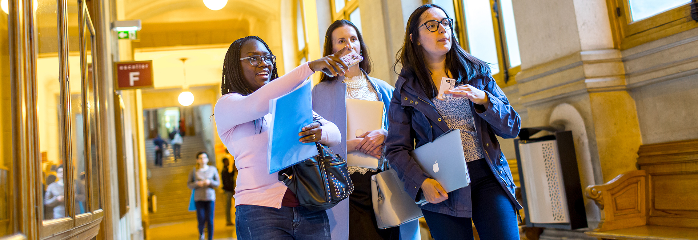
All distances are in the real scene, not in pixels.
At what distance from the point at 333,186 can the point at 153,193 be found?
1951 centimetres

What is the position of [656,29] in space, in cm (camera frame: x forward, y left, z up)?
(347, -219, 64)

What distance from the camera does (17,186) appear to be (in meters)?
1.46

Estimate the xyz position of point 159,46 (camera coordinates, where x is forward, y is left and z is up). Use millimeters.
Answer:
(18391, 7145, 2793)

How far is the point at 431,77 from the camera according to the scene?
2.37m

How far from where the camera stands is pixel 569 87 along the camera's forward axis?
376 centimetres

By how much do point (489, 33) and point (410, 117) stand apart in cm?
362

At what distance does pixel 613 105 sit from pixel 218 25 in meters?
16.9

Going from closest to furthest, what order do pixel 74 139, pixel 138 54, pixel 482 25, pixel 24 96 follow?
1. pixel 24 96
2. pixel 74 139
3. pixel 482 25
4. pixel 138 54

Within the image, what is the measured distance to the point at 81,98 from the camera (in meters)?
3.12

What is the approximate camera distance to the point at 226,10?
17406 mm

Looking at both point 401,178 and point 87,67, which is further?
point 87,67

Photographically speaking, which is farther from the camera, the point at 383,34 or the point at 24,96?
the point at 383,34

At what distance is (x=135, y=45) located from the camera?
18.2 meters

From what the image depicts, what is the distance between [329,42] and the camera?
283 centimetres

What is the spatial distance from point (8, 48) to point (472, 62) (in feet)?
6.00

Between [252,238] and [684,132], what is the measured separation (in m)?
3.06

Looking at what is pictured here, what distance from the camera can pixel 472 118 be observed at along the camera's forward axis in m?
2.26

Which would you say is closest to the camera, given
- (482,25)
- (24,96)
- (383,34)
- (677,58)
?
(24,96)

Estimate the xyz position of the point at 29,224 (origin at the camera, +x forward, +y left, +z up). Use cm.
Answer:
(153, 100, -33)

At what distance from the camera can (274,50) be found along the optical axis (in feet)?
53.5

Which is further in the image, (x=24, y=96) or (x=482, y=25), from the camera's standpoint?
(x=482, y=25)

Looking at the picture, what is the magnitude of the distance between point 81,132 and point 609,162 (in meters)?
3.61
